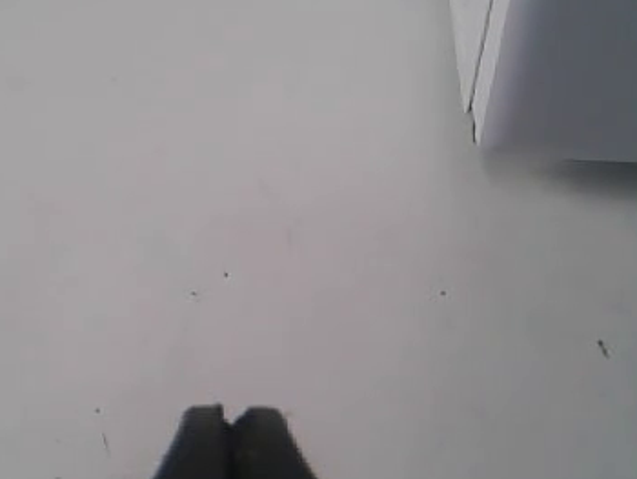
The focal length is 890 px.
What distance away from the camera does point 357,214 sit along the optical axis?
36.4 centimetres

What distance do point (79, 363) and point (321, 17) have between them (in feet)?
0.862

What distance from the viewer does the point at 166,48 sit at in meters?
0.455

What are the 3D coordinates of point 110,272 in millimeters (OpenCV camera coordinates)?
(-78, 12, 329)

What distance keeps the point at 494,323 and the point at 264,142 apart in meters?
0.134

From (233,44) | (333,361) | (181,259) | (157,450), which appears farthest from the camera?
(233,44)

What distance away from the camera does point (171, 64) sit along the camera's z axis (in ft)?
1.454

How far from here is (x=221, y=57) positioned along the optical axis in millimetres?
449

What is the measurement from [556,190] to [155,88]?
0.616 feet

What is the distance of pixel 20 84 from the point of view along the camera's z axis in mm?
423

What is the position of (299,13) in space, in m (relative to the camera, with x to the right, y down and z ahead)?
(-0.011, -0.122, 0.486)

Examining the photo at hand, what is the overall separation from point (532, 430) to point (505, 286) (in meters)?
0.064

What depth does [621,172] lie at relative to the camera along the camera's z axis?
15.48 inches

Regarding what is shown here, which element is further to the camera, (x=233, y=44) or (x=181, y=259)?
(x=233, y=44)

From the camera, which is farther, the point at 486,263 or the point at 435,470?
the point at 486,263

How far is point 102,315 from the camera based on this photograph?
1.023 ft

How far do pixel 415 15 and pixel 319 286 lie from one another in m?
0.216

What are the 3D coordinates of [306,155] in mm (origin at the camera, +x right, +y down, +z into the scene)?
(-5, -37, 391)

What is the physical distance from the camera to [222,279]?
33.0cm

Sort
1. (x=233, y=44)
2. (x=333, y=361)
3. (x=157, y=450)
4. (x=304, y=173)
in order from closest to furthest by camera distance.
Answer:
(x=157, y=450) → (x=333, y=361) → (x=304, y=173) → (x=233, y=44)

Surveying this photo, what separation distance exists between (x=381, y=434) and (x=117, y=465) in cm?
8.2

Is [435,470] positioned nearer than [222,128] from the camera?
Yes

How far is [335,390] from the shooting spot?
0.294 metres
